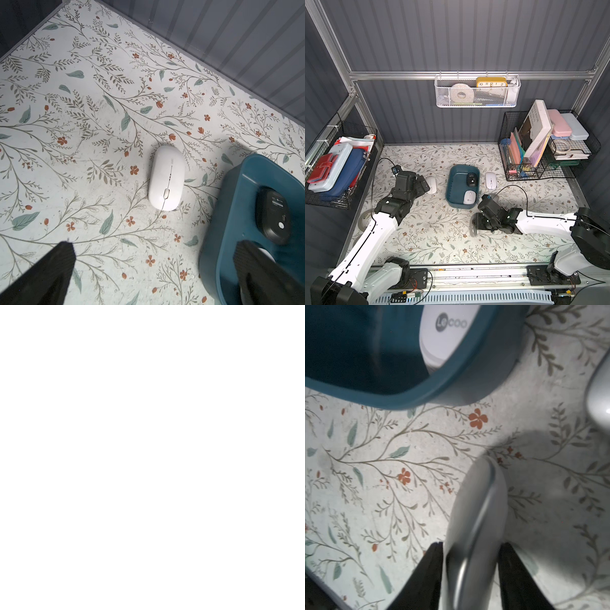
Operator: How much should the end effector move right or left, up or down, and forward or back to get to the white mouse at (447,328), in inches?
Robot: left 0.6 / up 4.1 / forward 1.9
Operator: In 3D, how far are the fingertips from the teal storage box at (354,344), in inches?
Robot: 7.1
